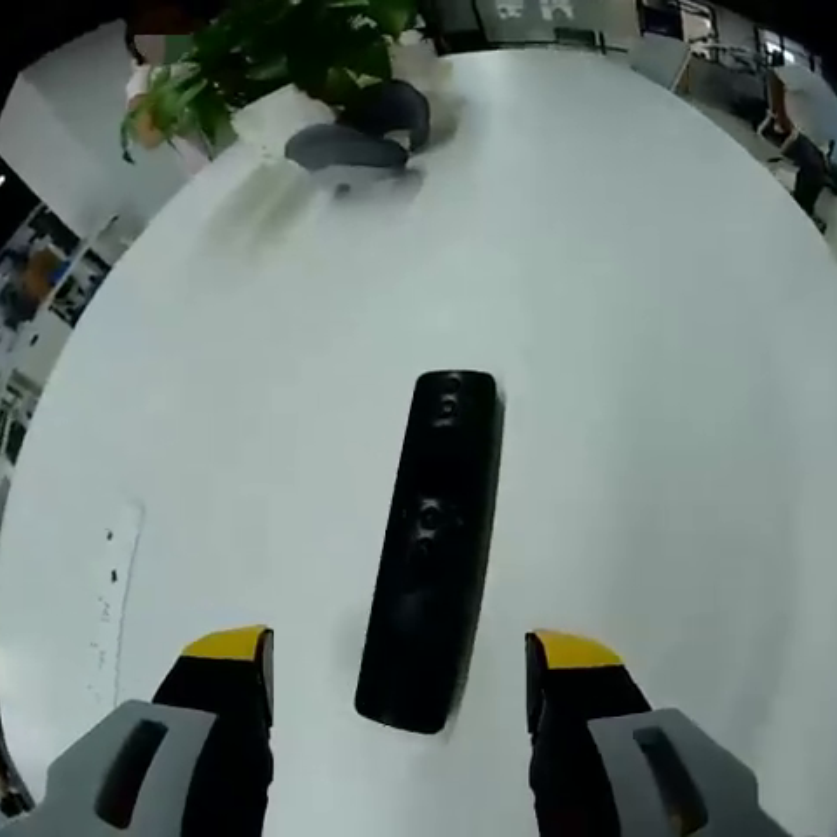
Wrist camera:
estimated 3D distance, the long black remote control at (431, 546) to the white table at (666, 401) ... 125mm
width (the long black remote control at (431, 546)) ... 41mm
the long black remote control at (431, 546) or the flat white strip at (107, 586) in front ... The long black remote control
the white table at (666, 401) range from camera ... 138mm
